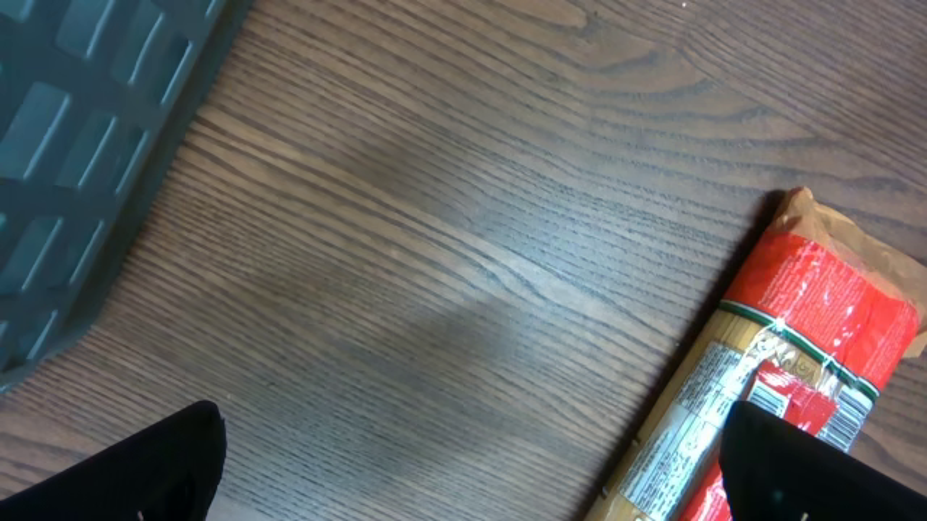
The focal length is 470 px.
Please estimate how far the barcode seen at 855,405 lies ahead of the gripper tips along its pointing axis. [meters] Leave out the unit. 0.087
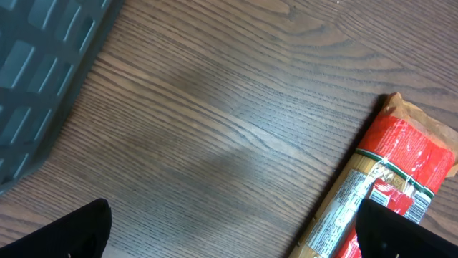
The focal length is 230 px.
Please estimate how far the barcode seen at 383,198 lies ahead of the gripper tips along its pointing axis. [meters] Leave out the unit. 0.084
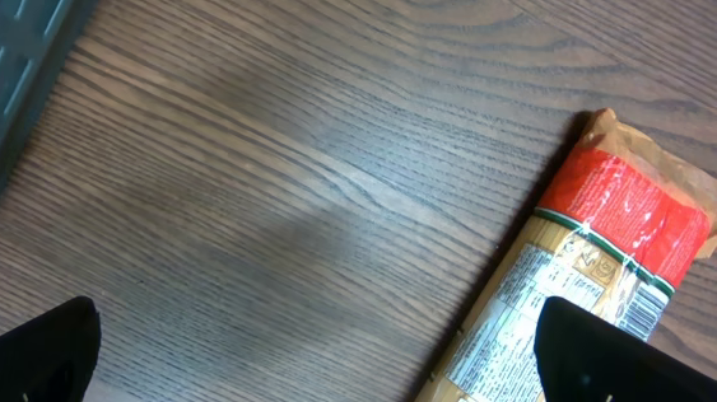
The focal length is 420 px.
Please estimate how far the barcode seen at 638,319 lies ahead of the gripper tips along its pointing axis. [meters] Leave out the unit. 0.083
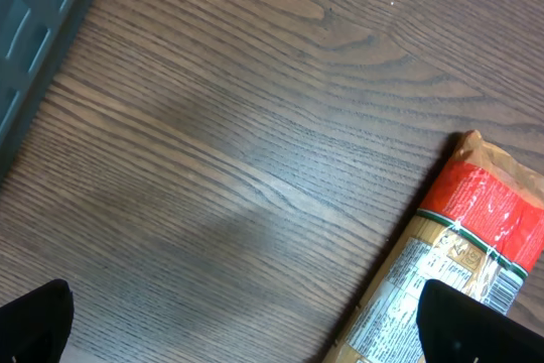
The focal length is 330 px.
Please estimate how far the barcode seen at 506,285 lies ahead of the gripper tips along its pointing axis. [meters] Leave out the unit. 0.087
